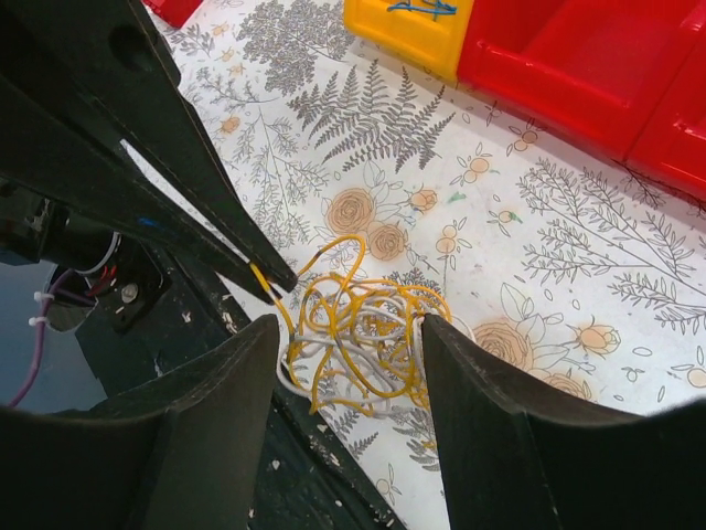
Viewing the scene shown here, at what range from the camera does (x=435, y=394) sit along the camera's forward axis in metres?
0.127

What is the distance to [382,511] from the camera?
0.261 meters

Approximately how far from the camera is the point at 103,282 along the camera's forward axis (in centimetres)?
41.6

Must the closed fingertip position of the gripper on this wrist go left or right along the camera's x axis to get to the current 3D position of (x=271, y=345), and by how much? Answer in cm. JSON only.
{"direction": "left", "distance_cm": 2.5}

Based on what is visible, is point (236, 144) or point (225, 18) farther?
point (225, 18)

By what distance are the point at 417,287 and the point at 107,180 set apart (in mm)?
201

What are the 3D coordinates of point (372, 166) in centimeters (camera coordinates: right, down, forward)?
(1.4, -8.0, 33.4)

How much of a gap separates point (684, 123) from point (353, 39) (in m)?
0.273

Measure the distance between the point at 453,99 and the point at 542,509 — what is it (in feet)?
1.014

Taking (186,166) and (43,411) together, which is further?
(43,411)

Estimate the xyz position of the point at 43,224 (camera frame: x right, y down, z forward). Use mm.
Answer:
(-254, -37, 352)

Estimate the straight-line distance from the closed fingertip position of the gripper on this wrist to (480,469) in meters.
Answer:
0.074

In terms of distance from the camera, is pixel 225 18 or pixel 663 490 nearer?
pixel 663 490

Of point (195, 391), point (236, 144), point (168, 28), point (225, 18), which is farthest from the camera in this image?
point (168, 28)

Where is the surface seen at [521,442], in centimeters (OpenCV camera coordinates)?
(2.4, 2.5, 6.2)

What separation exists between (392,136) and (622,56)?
159mm

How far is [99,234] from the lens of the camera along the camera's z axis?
0.403 m

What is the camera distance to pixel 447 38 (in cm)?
28.5

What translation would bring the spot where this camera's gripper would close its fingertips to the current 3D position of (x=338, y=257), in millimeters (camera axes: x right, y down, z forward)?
(-10, -28, 172)

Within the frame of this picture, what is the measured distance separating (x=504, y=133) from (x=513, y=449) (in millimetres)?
272

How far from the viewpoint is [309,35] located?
40.9 cm

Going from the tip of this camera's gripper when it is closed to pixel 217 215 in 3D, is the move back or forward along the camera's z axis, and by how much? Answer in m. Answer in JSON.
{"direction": "back", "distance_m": 0.032}

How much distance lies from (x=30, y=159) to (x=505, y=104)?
26.5cm

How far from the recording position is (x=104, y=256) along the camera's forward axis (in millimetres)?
413

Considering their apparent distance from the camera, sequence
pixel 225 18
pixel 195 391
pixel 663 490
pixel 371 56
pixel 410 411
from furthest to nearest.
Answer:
pixel 225 18 > pixel 371 56 > pixel 410 411 > pixel 195 391 > pixel 663 490

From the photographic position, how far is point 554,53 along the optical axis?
0.975 ft

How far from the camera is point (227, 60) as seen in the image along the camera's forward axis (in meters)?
0.451
